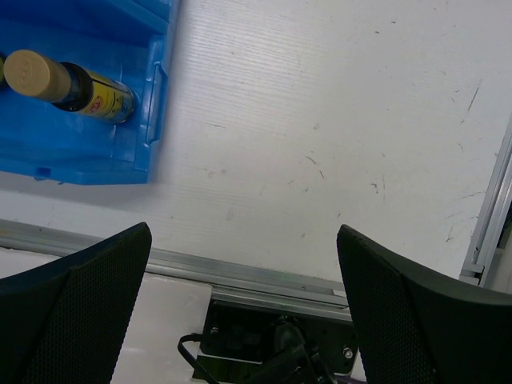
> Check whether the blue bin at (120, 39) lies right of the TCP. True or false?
False
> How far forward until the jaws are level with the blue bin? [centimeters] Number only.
24
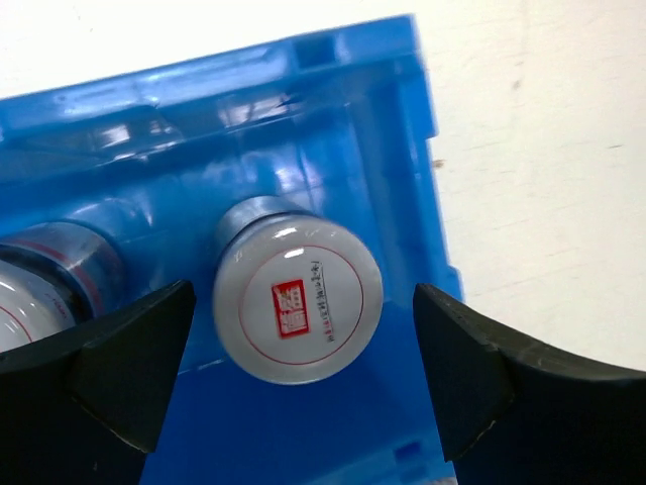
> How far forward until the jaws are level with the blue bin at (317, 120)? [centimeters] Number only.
11
